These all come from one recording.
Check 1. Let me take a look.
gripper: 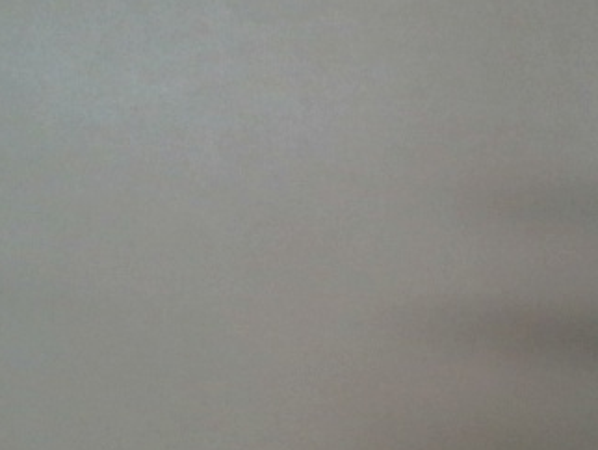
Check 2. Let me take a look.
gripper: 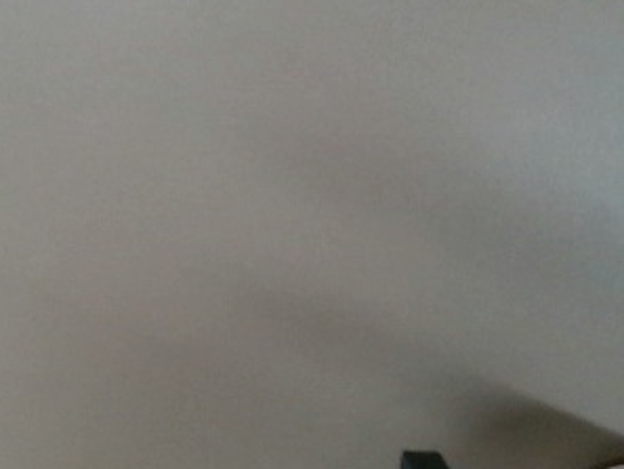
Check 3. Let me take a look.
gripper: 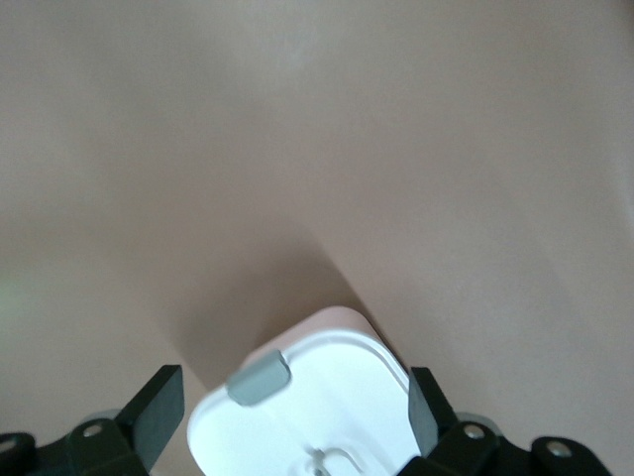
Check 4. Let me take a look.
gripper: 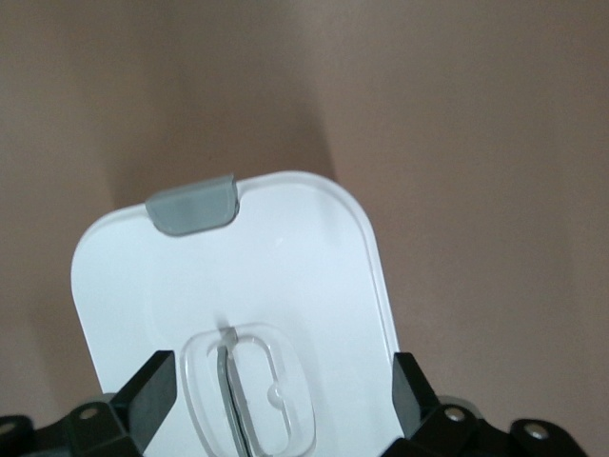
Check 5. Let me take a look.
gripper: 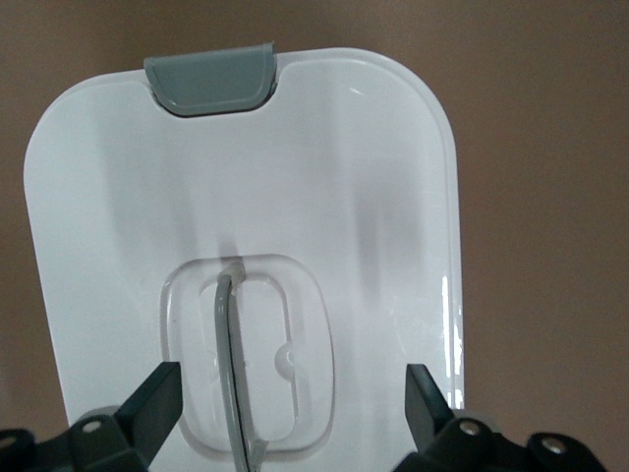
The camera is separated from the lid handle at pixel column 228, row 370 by 198 mm.
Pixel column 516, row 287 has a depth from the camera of 349 mm.
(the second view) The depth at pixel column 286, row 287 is 556 mm.
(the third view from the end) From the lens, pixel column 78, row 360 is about 556 mm away.
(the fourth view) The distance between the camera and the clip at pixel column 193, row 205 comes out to 253 mm.
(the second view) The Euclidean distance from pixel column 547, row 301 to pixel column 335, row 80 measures 208 mm.
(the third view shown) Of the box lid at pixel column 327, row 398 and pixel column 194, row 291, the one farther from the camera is pixel column 194, row 291.
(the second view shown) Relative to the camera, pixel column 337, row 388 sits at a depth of 579 mm.
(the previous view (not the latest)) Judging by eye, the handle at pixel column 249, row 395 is 283 mm from the camera.
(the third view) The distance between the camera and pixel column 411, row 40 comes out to 448 mm.
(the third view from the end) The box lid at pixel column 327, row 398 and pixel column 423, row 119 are 336 mm apart.
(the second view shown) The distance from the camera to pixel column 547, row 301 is 575 mm.
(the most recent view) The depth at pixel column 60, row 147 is 199 mm.
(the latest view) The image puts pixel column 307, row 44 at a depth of 330 mm.
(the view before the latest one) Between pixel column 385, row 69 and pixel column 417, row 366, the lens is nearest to pixel column 417, row 366.
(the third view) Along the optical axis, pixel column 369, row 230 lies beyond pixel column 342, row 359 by 133 mm.
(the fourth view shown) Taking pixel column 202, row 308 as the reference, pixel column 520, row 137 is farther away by 111 mm.
